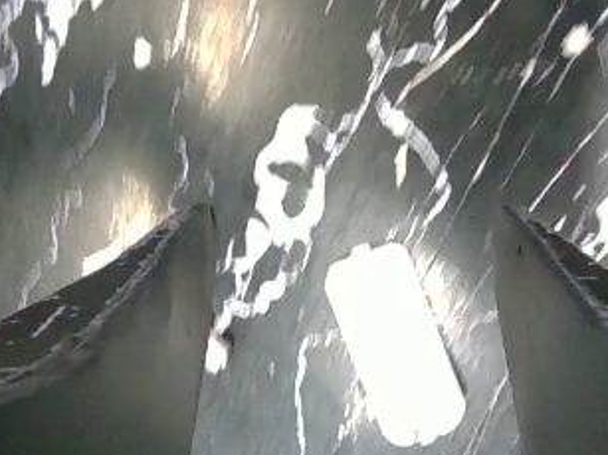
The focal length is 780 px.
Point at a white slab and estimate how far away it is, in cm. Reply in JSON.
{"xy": [397, 341], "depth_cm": 24.8}
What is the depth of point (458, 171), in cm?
24.1
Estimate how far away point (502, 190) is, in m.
0.24
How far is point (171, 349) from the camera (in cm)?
11.0
